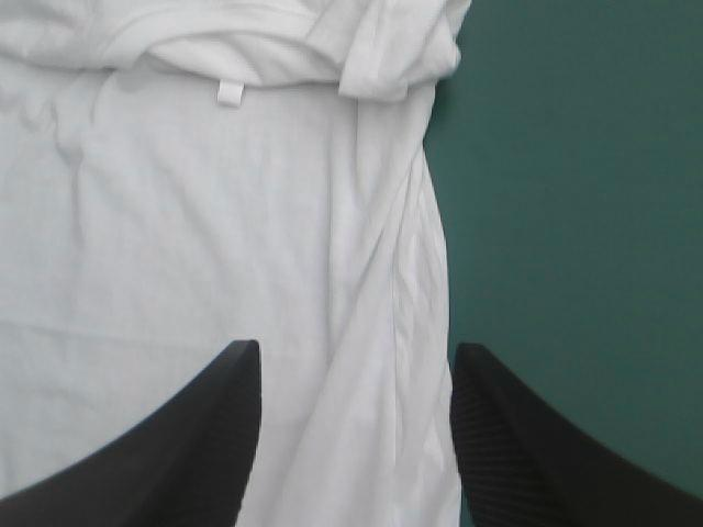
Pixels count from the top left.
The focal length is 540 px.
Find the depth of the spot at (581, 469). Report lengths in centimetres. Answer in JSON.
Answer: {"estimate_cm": 7}
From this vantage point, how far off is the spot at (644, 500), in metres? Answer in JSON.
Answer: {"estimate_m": 0.07}
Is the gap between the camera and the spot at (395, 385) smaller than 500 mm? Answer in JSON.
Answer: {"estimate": true}
